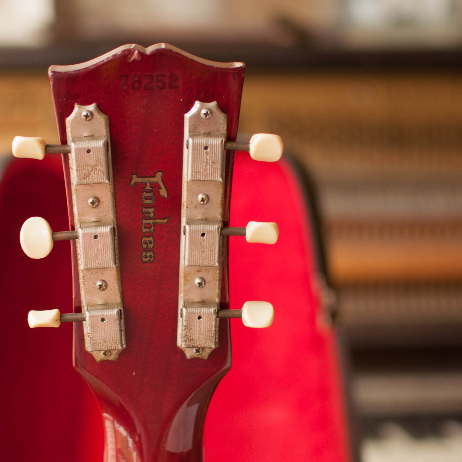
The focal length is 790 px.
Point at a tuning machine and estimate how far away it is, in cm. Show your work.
Position in the image: (84, 231)
Opposite edges: (75, 106), (97, 359)
Span in pixels = √((97 − 75)² + (359 − 106)²) = 254 px
Physical span ≈ 11.0 cm
Distance from the camera = focal length × physical span ÷ span in pixels = 790 × 11.0 ÷ 254 = 34.2 cm
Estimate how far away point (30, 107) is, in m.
0.764
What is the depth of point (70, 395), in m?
0.535
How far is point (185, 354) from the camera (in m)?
0.364
